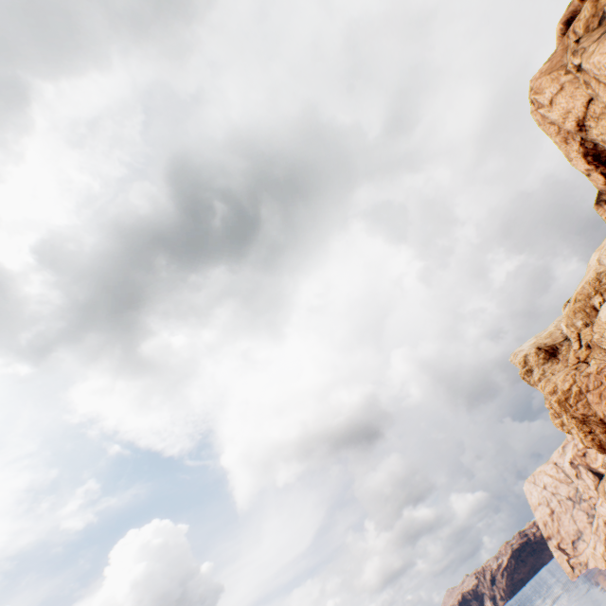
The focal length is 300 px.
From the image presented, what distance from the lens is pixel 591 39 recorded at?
11352 mm

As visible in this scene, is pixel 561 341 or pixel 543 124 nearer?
pixel 543 124

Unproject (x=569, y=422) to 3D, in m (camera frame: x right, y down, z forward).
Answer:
(46.49, 20.89, 52.84)

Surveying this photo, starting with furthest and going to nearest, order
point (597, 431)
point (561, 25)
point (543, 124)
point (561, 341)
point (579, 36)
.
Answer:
1. point (561, 341)
2. point (597, 431)
3. point (561, 25)
4. point (543, 124)
5. point (579, 36)

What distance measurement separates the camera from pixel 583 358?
52.2 meters

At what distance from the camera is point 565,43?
47.8 ft

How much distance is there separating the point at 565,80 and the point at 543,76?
6.42ft

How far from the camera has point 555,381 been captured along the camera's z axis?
182 ft

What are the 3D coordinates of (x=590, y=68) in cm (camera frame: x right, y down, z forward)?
(1002, -817, 1056)

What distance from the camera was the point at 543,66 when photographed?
599 inches

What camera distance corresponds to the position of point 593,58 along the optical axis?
10234 mm

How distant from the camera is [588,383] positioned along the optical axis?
4775cm

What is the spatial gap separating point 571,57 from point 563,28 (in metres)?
8.55

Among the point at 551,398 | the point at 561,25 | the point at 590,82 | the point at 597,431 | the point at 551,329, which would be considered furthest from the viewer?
the point at 551,329

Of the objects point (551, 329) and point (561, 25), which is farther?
point (551, 329)

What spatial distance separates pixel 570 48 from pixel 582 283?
56560 mm

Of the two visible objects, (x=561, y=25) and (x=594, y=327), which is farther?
(x=594, y=327)

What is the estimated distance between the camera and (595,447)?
4950 cm

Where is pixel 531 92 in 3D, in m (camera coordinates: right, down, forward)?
(11.23, -10.35, 14.88)

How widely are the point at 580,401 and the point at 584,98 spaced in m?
54.5

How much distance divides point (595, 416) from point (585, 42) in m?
56.7

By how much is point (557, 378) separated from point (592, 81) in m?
61.2

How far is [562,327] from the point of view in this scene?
58.0 meters
